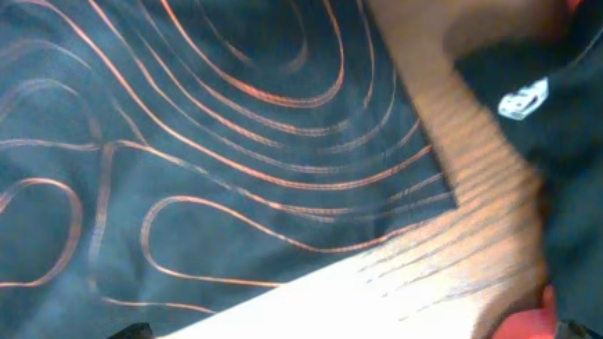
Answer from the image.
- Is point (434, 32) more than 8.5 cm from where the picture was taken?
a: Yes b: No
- a
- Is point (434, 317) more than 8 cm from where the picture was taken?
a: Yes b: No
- a
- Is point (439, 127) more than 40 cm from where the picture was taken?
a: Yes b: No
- b
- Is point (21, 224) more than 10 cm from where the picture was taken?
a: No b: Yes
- b
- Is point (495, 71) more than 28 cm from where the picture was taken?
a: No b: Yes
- a
